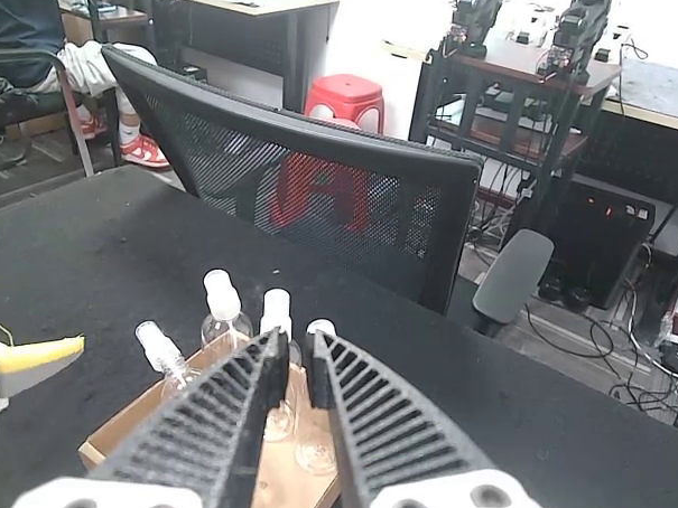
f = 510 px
* **shallower of pixel x=59, y=355 and pixel x=522, y=316:** Pixel x=59, y=355
* **est. distance pixel x=291, y=73 to pixel x=59, y=355:** 1883 mm
* **pixel x=291, y=73 z-depth:** 2038 mm
* **real distance pixel x=263, y=250 to pixel x=522, y=316:** 1055 mm
